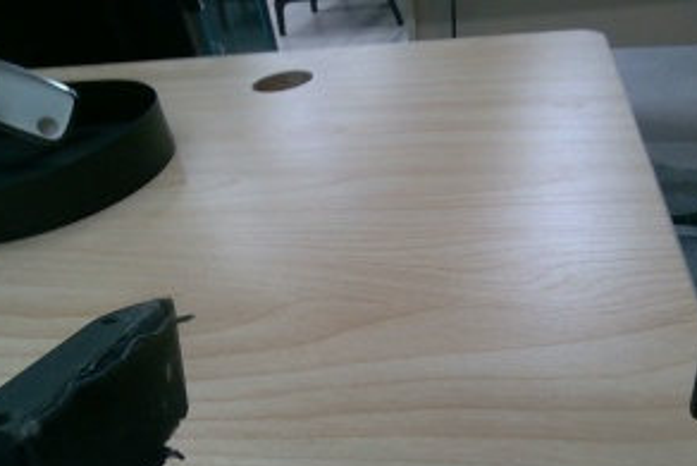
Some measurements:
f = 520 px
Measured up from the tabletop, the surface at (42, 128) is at 0.7 in.
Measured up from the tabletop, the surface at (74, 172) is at 1.0 in.
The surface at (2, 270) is 0.0 in above the tabletop.
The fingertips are 2.0 in off the tabletop.
